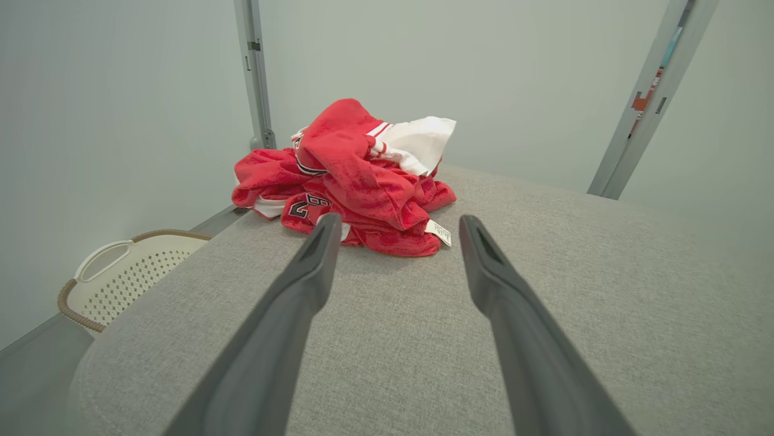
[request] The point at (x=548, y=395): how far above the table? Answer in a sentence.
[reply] Relative to the table, the height of the point at (x=548, y=395) is 151 millimeters.
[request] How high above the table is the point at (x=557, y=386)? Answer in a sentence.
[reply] Measured up from the table, the point at (x=557, y=386) is at 152 millimeters.
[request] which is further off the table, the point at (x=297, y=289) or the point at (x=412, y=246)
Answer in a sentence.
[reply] Of the point at (x=297, y=289) and the point at (x=412, y=246), the point at (x=297, y=289) is higher.
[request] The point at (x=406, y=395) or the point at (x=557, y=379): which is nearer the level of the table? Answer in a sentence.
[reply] Of the point at (x=406, y=395) and the point at (x=557, y=379), the point at (x=406, y=395) is lower.
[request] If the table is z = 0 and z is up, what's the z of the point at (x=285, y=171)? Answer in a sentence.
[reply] Measured up from the table, the point at (x=285, y=171) is at 54 millimeters.
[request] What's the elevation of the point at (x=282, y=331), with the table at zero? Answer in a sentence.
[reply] Relative to the table, the height of the point at (x=282, y=331) is 149 millimeters.
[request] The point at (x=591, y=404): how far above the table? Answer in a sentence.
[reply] The point at (x=591, y=404) is 152 millimeters above the table.
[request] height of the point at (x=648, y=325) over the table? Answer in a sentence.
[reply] Measured up from the table, the point at (x=648, y=325) is at 0 millimeters.
